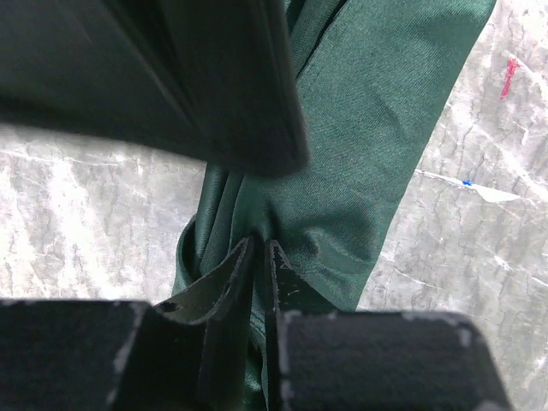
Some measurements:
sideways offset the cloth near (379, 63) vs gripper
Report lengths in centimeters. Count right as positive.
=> 4.7
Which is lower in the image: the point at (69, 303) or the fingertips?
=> the point at (69, 303)
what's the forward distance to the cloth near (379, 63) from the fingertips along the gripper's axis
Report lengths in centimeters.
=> 4.5
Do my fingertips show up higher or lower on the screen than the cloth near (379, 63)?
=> lower
